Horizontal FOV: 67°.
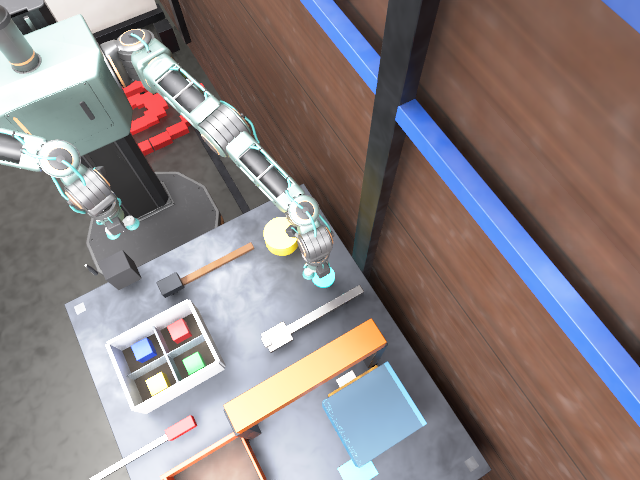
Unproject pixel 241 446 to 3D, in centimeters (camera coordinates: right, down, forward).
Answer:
(-19.2, 50.5, 118.5)

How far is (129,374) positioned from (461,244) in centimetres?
85.9

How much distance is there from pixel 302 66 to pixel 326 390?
81.1 cm

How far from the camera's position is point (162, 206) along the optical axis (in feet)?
6.815

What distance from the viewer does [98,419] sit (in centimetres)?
198.8

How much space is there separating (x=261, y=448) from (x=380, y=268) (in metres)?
0.577

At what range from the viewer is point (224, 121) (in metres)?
1.083

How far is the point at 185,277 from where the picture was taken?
4.432 ft

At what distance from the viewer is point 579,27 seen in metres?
0.455

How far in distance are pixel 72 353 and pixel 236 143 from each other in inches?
59.46

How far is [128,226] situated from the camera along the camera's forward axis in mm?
1151

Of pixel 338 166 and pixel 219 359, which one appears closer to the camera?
pixel 219 359

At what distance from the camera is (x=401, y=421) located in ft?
3.562

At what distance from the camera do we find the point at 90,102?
1.219m

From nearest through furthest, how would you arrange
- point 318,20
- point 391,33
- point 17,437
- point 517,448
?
point 391,33
point 318,20
point 517,448
point 17,437

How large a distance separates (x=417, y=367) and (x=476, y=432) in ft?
0.914

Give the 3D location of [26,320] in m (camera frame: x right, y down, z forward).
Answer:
(-1.306, 0.358, 2.158)

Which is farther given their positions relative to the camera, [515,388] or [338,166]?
[338,166]

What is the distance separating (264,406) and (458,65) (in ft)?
2.319

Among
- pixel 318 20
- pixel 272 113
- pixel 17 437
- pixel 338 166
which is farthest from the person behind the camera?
pixel 17 437

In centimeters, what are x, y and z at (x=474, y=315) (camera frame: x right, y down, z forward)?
(31.2, 15.2, 97.8)

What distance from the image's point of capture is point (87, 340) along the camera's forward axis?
1.295m

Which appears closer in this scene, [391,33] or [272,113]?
[391,33]
